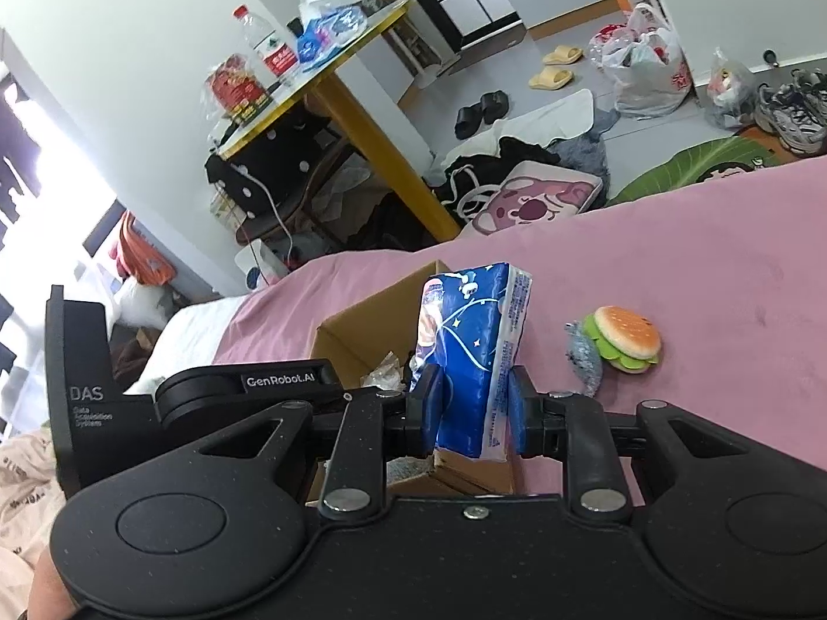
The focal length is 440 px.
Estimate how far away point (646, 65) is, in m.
1.046
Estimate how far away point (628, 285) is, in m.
0.345
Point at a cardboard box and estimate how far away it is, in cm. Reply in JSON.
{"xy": [377, 326], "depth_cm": 40.0}
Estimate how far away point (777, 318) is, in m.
0.249
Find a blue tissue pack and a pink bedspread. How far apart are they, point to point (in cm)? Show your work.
Blue tissue pack: at (471, 315), depth ≈ 13.5 cm
Pink bedspread: at (783, 286), depth ≈ 25.8 cm
Difference in the image plane ≈ 22.4 cm
Depth difference = 25.8 − 13.5 = 12.3 cm
Straight-line distance = √(difference in the image plane² + depth difference²) = √(22.4² + 12.3²) = 25.6 cm
